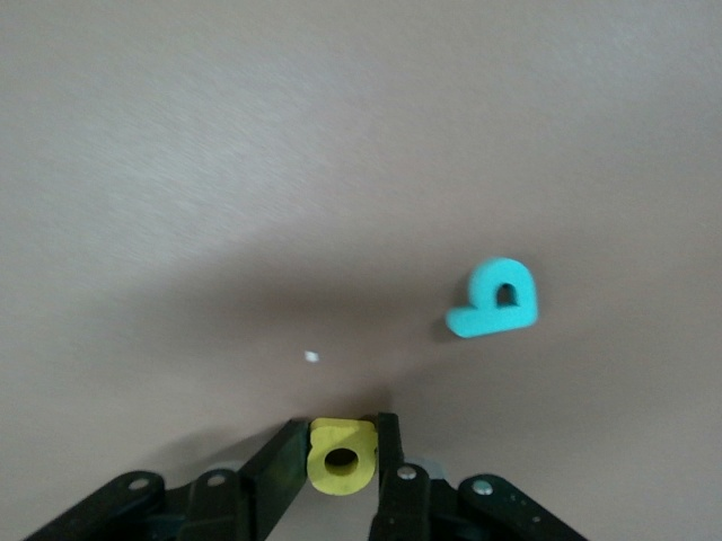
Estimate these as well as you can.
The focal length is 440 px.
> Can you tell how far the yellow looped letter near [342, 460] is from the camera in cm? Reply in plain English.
The camera sees the yellow looped letter near [342, 460] at a depth of 15.7 cm.
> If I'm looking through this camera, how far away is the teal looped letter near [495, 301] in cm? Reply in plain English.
The teal looped letter near [495, 301] appears at a camera distance of 16.2 cm.
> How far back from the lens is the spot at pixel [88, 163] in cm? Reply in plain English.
In camera coordinates, the spot at pixel [88, 163] has a depth of 13.6 cm.
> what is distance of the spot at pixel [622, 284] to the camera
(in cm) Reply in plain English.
The estimated depth of the spot at pixel [622, 284] from the camera is 17.1 cm.
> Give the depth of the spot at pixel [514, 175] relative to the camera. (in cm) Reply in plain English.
Seen from the camera, the spot at pixel [514, 175] lies at a depth of 16.0 cm.
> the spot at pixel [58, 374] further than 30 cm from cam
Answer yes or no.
No
